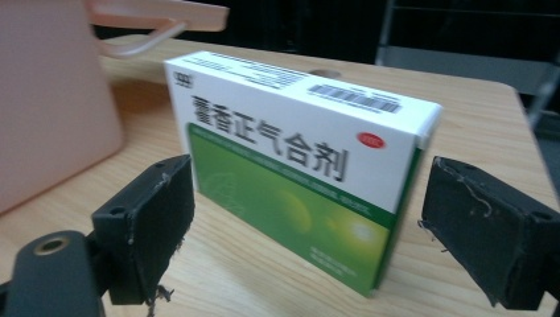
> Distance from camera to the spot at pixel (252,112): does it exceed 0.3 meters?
No
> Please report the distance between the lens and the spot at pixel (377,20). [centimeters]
148.1 centimeters
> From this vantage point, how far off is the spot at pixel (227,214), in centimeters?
19.0 centimeters
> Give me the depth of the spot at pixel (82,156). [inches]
8.8 inches
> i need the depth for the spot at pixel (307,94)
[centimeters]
12.0 centimeters
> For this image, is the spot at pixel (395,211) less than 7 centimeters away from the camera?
No
